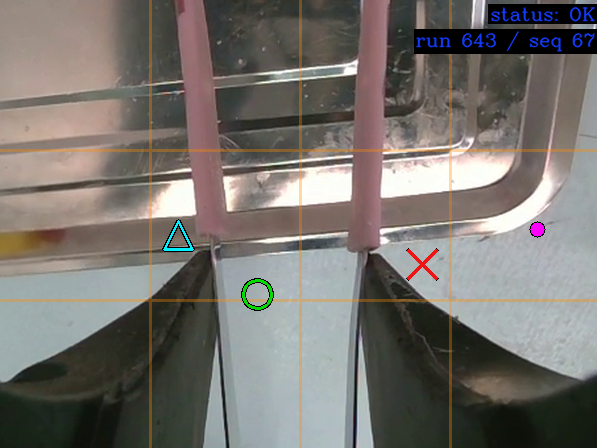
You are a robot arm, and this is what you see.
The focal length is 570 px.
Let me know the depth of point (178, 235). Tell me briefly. Point (178, 235) lies at roughly 11.1 inches from the camera.
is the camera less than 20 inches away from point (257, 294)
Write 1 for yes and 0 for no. 1
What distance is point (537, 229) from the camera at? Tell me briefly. The depth of point (537, 229) is 11.4 inches.
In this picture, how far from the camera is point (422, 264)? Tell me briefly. The photo places point (422, 264) at a depth of 11.9 inches.
